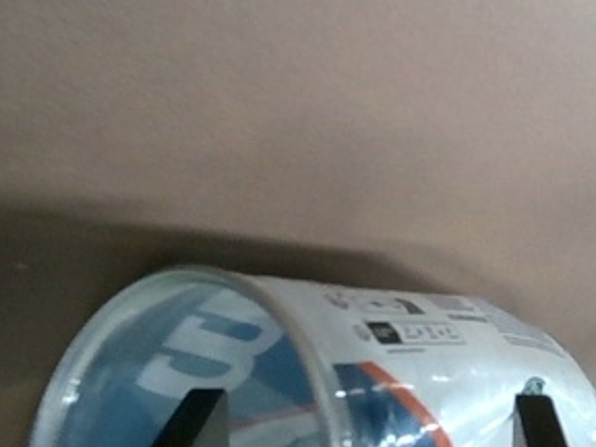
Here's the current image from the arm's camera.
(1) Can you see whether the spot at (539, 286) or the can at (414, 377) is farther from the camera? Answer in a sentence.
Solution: In this photo, of the spot at (539, 286) and the can at (414, 377), the more distant one is the spot at (539, 286).
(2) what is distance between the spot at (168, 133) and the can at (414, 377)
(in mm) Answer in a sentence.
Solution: The segment joining the spot at (168, 133) and the can at (414, 377) has a length of 76 mm.
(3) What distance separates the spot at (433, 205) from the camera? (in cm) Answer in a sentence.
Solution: Relative to the camera, the spot at (433, 205) sits at a depth of 25.0 cm.
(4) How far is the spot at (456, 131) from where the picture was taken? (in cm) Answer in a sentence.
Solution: The estimated depth of the spot at (456, 131) from the camera is 23.3 cm.
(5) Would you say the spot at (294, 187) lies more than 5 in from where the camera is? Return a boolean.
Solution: True
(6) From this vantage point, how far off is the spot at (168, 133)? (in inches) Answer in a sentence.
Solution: From the lens, the spot at (168, 133) is about 6.5 in away.
